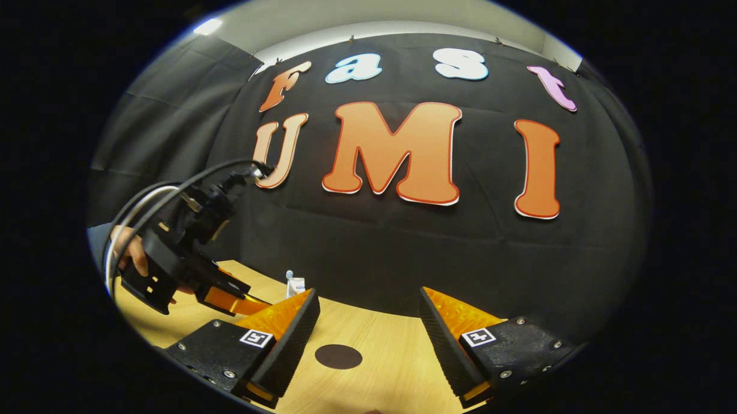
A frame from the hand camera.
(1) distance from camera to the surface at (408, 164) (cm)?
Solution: Depth: 43.0 cm.
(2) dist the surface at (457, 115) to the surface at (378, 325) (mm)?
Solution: I'd say 635 mm.
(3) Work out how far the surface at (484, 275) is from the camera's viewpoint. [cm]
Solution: I'd estimate 37.1 cm.
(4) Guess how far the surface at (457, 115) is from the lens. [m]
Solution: It's 0.392 m away.
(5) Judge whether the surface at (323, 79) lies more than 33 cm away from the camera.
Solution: yes
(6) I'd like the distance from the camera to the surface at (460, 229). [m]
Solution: 0.393 m.
